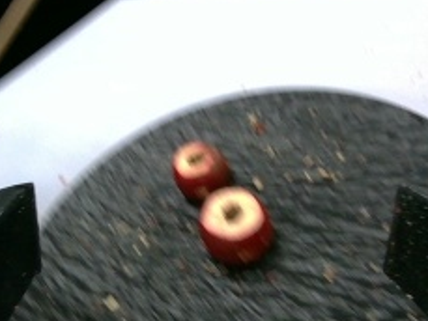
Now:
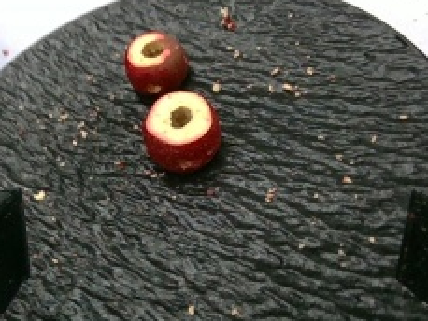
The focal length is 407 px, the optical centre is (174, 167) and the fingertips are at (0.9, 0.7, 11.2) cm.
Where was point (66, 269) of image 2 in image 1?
out of view
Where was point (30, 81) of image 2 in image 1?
[90, 199]
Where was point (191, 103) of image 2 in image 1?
[238, 197]
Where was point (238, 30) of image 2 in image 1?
[268, 133]
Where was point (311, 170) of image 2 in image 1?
[363, 245]
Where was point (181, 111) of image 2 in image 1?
[230, 205]
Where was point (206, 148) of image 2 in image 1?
[260, 237]
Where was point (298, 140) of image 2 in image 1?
[345, 220]
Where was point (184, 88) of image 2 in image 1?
[229, 186]
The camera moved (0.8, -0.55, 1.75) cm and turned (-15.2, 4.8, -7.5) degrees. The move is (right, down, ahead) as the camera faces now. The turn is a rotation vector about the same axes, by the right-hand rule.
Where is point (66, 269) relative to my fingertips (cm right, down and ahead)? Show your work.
In image 1: out of view, so can't triangulate
Depth by eye: about 15.0 cm
Right of the camera = (x - centre x) * depth / focal length = (66 - 174) * 15.0 / 407 = -4.0 cm
Down from the camera = (y - centre y) * depth / focal length = (269 - 167) * 15.0 / 407 = 3.8 cm
Offset = (right, down, depth) - fingertips = (-4.0, 3.8, 15.0) - (0.9, 0.7, 11.2) = (-4.9, 3.1, 3.8) cm
Between the fingers? no
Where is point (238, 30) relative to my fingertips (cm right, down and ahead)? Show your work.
In image 1: (268, 133)
Lens distortion: small
With the camera's turn undone = (268, 133) rotated by (15.2, -4.8, 7.5) degrees = (248, 32)
Disparity in x = 248 - 238 = 10 px
Pixels from centre = 248 - 174 = 74 px
Depth = (focal length * move right - pixels from centre * move ahead) / disparity = (407 * 0.8 - 74 * 1.75) / 10 = (325.6 - 129.5) / 10 = 196.1 / 10 = 19.6 cm
Right of the camera = (x - centre x) * depth / focal length = (238 - 174) * 19.6 / 407 = 3.1 cm
Down from the camera = (y - centre y) * depth / focal length = (30 - 167) * 19.6 / 407 = -6.6 cm
Offset = (right, down, depth) - fingertips = (3.1, -6.6, 19.6) - (0.9, 0.7, 11.2) = (2.2, -7.3, 8.4) cm
Between the fingers? no
